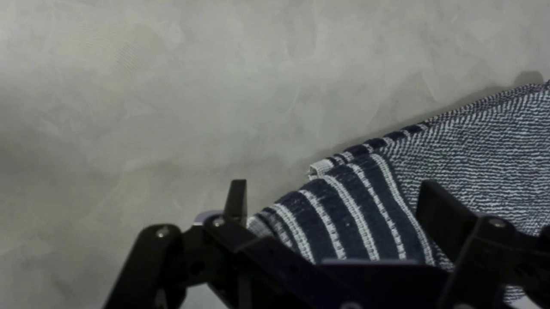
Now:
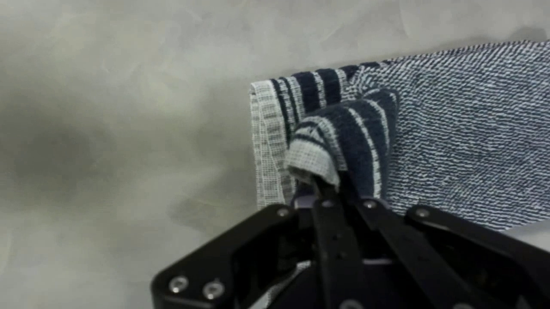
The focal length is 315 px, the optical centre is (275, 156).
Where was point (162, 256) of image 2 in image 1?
out of view
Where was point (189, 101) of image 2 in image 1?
hidden
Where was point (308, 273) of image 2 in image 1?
on the gripper
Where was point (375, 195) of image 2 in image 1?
moved
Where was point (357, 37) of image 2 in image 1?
[394, 114]
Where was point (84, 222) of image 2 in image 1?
out of view
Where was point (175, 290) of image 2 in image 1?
on the gripper
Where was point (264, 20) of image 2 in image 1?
[313, 118]
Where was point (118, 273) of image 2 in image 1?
out of view
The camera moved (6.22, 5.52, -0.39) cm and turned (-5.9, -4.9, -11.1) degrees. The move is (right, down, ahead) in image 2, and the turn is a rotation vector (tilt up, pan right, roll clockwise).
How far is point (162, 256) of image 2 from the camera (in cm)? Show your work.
In image 1: out of view, so can't triangulate
Depth ≈ 21.5 cm
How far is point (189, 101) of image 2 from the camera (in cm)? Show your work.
In image 1: hidden, so can't triangulate
Depth ≈ 21.6 cm
